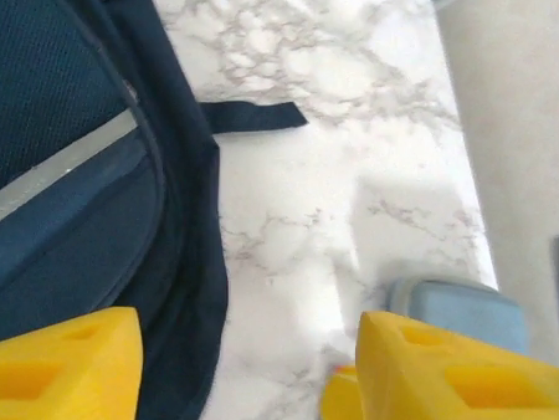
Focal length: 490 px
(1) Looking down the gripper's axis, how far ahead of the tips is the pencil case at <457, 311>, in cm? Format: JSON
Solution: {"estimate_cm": 24.2}
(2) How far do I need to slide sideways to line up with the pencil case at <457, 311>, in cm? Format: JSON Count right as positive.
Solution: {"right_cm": 17.7}
